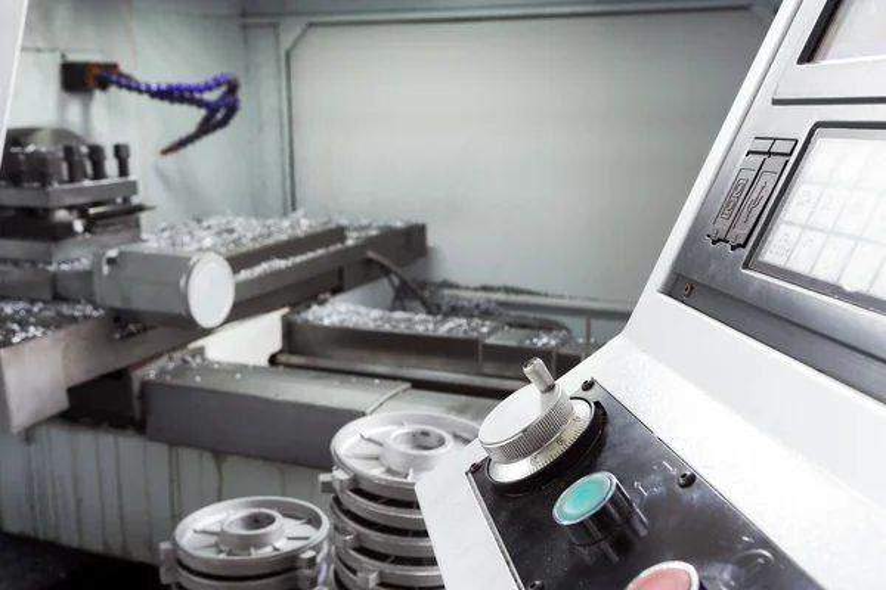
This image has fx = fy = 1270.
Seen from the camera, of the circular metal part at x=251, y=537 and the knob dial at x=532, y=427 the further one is the circular metal part.
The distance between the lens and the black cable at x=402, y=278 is 192.7 centimeters.
